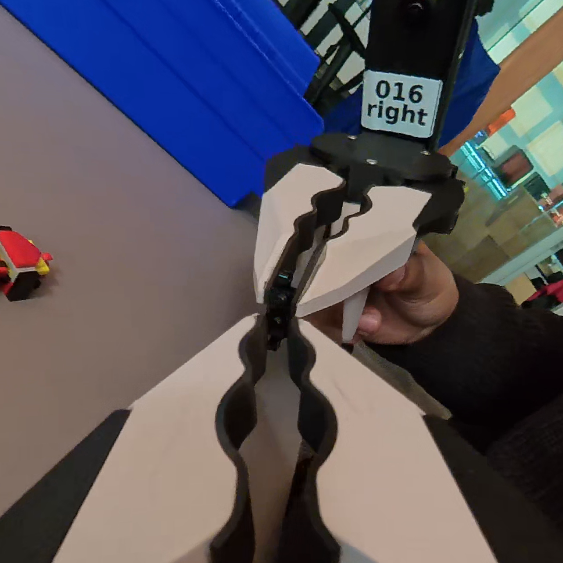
the surface at x=137, y=343 to the surface at x=547, y=62 straight line: 281.5 centimeters
camera range to the surface at x=547, y=62: 248.0 centimeters
viewer distance to the surface at x=162, y=151: 38.5 centimeters
camera-nearest of the surface at x=339, y=59 and the surface at x=190, y=67: the surface at x=190, y=67
depth reading for the surface at x=258, y=499: 22.1 centimeters
true distance the surface at x=226, y=301 to the surface at x=339, y=59: 179.1 centimeters
